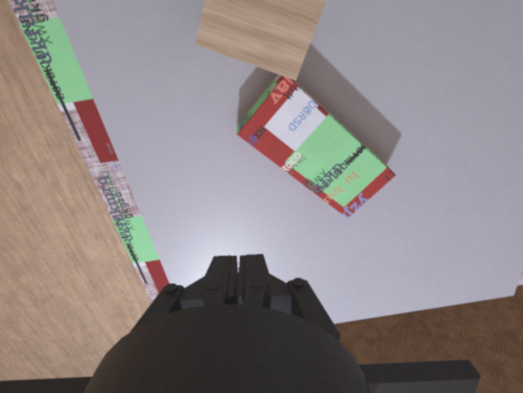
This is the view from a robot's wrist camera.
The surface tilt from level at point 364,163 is 0 degrees.
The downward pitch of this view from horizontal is 60 degrees.
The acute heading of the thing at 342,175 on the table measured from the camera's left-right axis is 40 degrees.
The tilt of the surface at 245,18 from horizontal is 0 degrees.
